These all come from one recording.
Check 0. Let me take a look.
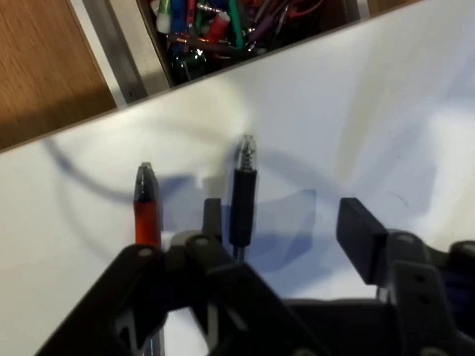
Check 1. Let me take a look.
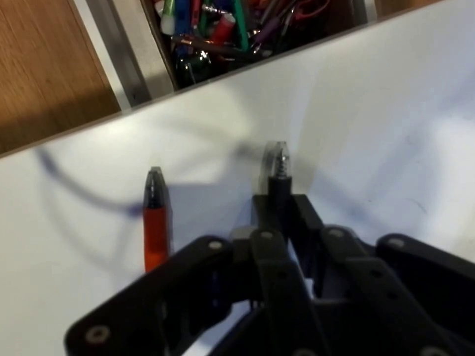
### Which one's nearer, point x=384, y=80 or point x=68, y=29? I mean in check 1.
point x=384, y=80

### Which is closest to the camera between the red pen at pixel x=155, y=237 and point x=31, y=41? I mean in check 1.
red pen at pixel x=155, y=237

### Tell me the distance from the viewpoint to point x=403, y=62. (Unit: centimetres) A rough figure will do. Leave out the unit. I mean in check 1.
17

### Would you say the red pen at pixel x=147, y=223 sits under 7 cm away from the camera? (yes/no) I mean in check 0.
no

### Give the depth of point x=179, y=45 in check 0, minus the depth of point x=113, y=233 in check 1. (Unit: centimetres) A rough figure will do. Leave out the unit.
29

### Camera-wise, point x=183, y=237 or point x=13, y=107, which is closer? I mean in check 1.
point x=183, y=237

